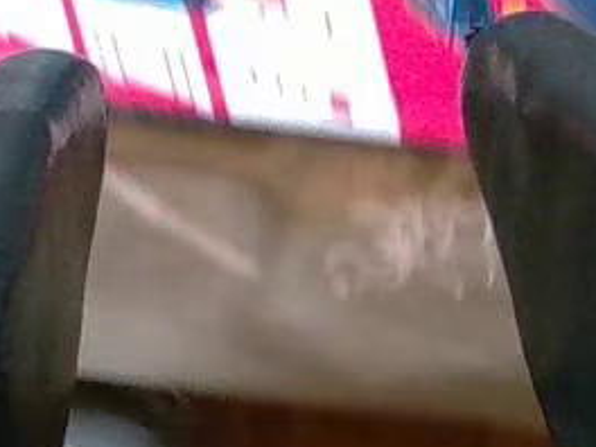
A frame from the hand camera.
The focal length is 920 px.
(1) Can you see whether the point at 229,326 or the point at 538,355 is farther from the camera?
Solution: the point at 229,326
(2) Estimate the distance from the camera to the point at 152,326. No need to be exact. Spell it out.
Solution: two hundred sixty-three millimetres
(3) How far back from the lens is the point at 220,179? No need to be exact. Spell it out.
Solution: two hundred forty-four millimetres
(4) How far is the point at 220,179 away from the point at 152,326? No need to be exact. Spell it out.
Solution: fifty-one millimetres
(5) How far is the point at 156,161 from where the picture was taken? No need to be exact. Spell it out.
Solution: two hundred thirty-nine millimetres
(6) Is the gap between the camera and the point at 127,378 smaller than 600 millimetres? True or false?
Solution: true
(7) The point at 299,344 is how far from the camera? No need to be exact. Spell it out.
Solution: two hundred seventy millimetres
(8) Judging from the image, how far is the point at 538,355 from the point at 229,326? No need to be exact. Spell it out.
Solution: one hundred eighty-seven millimetres
